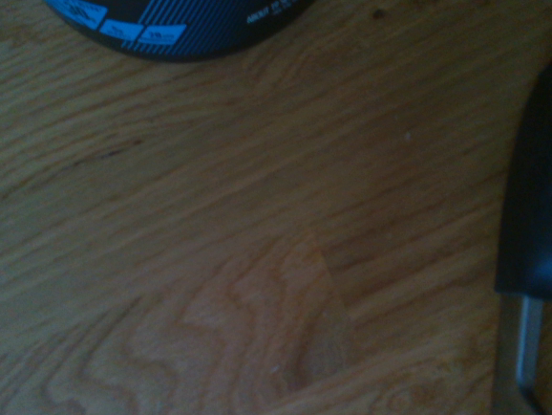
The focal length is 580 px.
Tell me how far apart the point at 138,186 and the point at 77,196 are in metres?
0.02

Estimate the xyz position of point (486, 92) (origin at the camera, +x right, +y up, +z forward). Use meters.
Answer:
(0.076, 0.042, 0.211)

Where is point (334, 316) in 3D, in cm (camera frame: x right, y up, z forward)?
(2.0, -3.7, 19.9)

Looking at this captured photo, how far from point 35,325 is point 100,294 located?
0.080 ft

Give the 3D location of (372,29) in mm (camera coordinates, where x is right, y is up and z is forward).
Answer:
(36, 66, 215)

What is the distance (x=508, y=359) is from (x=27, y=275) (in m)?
0.16

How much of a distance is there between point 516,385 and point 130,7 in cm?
16.4

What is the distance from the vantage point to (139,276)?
7.94 inches

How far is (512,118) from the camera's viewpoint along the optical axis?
0.21 meters

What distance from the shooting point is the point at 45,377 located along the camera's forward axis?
0.652 ft

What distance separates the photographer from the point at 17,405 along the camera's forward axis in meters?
0.20

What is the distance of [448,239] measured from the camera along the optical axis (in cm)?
20.3

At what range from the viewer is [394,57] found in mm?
213

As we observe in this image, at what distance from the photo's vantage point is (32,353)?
20.0 centimetres

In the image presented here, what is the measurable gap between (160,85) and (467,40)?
0.372 feet

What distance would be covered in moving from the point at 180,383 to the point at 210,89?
0.10 m

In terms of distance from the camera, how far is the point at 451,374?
0.645ft

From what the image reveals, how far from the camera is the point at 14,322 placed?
0.20 meters
